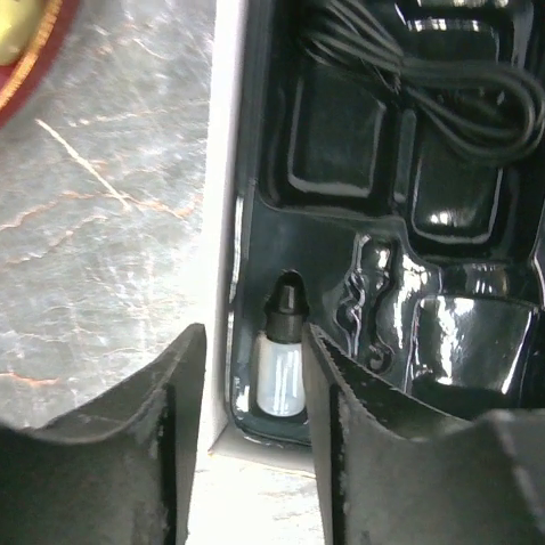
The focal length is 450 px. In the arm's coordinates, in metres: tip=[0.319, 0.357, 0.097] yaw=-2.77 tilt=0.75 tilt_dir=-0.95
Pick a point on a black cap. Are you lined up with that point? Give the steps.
Black cap: pixel (286, 308)
Where the gripper would land, going straight down: (270, 316)
Error right in the image ~ 0.006 m
Error up in the image ~ 0.003 m
Image right, in the arm's axes = (cos(yaw), sin(yaw)) = (cos(-2.77), sin(-2.77)) = (-0.932, -0.363)
Image up, in the arm's axes = (-sin(yaw), cos(yaw)) = (0.363, -0.932)
Move = error right * image right + error up * image up = 0.006 * (-0.932, -0.363) + 0.003 * (0.363, -0.932) = (-0.005, -0.005) m
Goal = tip + move = (0.319, 0.357) + (-0.005, -0.005) = (0.314, 0.352) m
Length of the move = sqrt((-0.005)**2 + (-0.005)**2) = 0.007 m
Lined up (within 0.02 m)? 0.007 < 0.02, so yes
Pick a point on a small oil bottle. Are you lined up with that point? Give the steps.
Small oil bottle: pixel (278, 350)
Where the gripper would land, going straight down: (270, 316)
Error right in the image ~ 0.003 m
Error up in the image ~ -0.014 m
Image right, in the arm's axes = (cos(yaw), sin(yaw)) = (cos(-2.77), sin(-2.77)) = (-0.932, -0.363)
Image up, in the arm's axes = (-sin(yaw), cos(yaw)) = (0.363, -0.932)
Move = error right * image right + error up * image up = 0.003 * (-0.932, -0.363) + (-0.014) * (0.363, -0.932) = (-0.008, 0.012) m
Goal = tip + move = (0.319, 0.357) + (-0.008, 0.012) = (0.311, 0.369) m
Length of the move = sqrt((-0.008)**2 + 0.012**2) = 0.014 m
Lined up (within 0.02 m)? 0.014 < 0.02, so yes
